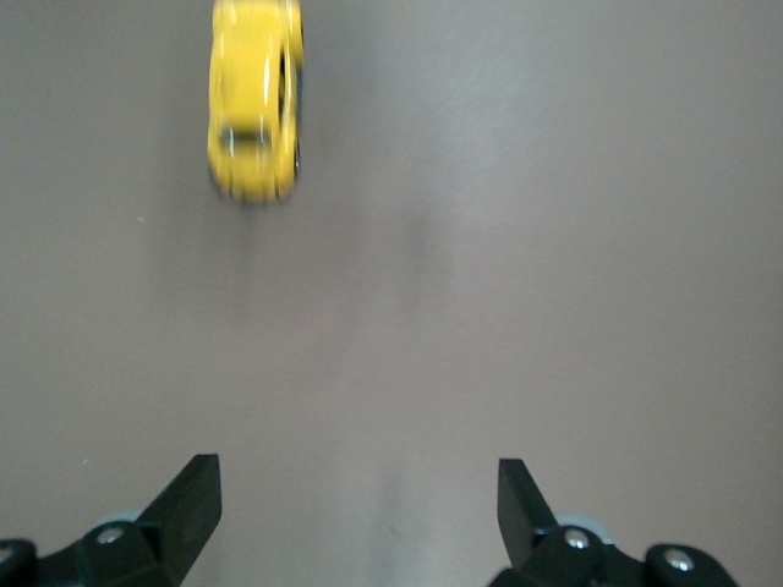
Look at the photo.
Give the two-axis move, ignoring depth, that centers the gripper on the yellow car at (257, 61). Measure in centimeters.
left by 4.9 centimetres, up by 15.7 centimetres
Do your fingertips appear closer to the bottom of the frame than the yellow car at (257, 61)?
yes
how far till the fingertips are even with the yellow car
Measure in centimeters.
6.4 centimetres
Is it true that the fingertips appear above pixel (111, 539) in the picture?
yes
